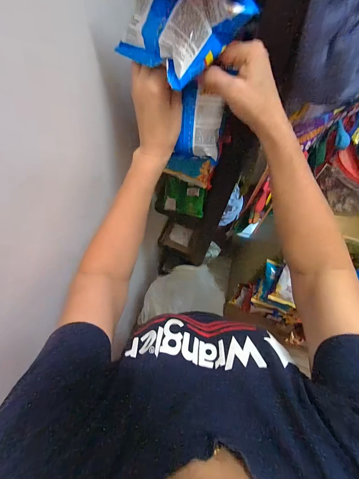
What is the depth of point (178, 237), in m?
0.97
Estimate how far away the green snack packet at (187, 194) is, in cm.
57.3
